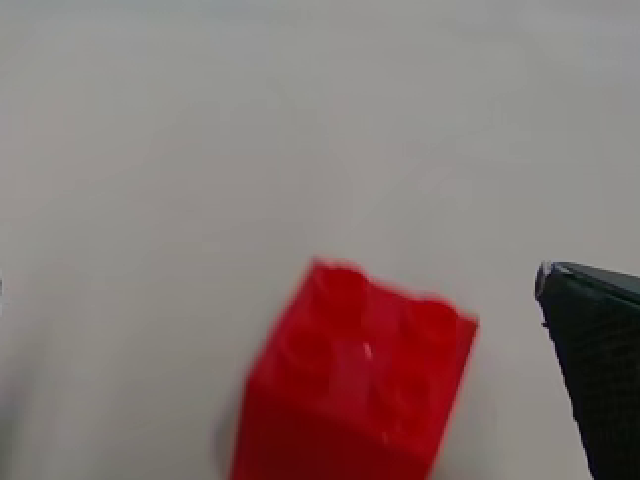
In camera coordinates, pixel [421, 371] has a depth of 12.6 centimeters.
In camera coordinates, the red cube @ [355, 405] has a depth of 12.2 centimeters.
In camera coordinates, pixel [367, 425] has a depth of 12.0 centimeters.
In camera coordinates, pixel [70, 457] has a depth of 14.0 centimeters.
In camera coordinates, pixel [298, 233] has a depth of 19.6 centimeters.
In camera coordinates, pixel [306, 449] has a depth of 12.6 centimeters.
